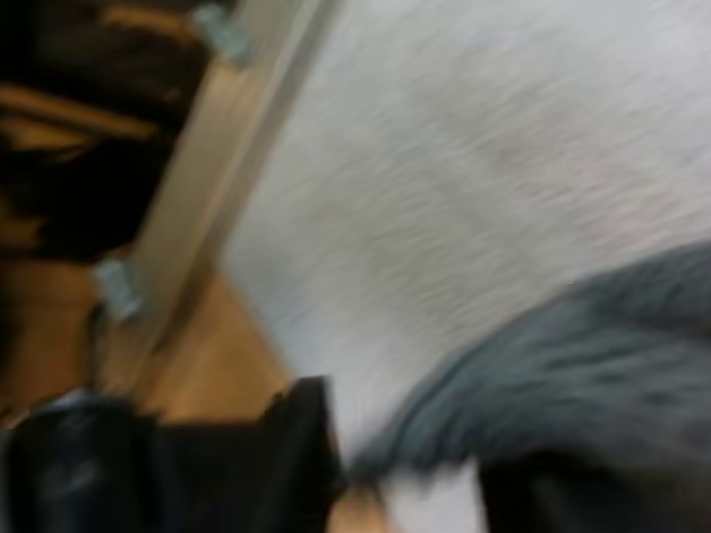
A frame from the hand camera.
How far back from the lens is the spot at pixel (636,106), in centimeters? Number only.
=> 28.5
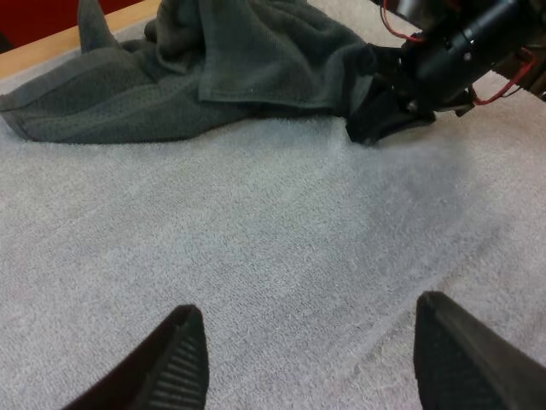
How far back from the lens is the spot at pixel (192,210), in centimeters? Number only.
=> 43.4
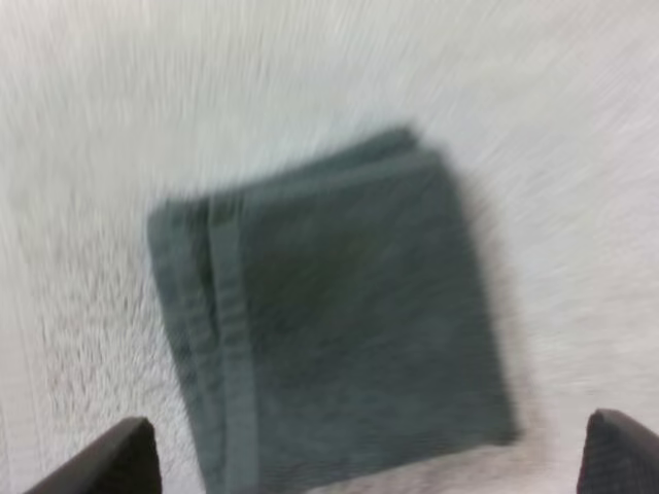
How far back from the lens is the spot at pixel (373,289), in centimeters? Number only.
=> 29.3
